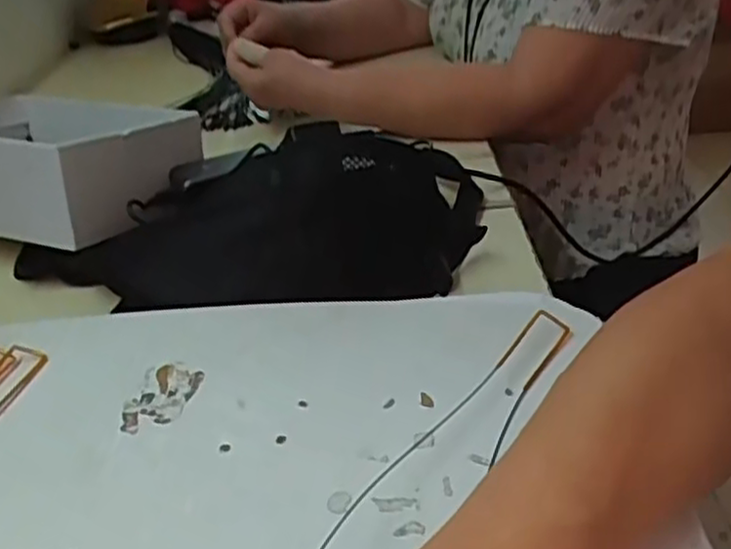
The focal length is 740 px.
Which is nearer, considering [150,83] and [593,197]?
[593,197]

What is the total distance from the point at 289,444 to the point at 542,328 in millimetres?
145

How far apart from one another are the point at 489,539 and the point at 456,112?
0.662 m

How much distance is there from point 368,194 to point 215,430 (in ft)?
0.744

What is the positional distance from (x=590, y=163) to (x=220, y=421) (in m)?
0.593

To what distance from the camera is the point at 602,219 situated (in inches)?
33.80

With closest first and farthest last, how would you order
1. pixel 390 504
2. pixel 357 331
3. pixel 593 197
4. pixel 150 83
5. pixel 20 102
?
pixel 390 504, pixel 357 331, pixel 20 102, pixel 593 197, pixel 150 83

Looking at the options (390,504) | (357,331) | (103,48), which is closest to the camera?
(390,504)

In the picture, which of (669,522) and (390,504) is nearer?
(669,522)

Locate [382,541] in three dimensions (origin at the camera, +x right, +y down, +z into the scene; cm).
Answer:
(0.7, 10.8, 29.9)

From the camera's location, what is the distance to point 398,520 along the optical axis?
1.004 feet

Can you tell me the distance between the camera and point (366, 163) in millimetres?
524

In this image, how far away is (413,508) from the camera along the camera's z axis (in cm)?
31.0

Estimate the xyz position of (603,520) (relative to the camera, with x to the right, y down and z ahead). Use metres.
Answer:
(0.079, 0.081, 0.240)

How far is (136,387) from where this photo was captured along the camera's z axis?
0.391m

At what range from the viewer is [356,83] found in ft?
2.696

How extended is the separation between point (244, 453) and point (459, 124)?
584 millimetres

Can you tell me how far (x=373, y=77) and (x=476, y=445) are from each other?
2.047ft

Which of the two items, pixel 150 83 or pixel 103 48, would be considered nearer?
pixel 150 83

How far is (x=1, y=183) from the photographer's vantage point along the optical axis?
55.6 cm

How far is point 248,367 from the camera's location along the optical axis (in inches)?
15.39

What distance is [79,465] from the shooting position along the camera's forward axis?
349 mm

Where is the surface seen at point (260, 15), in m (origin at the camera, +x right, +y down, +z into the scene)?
(-0.120, -0.296, 0.849)
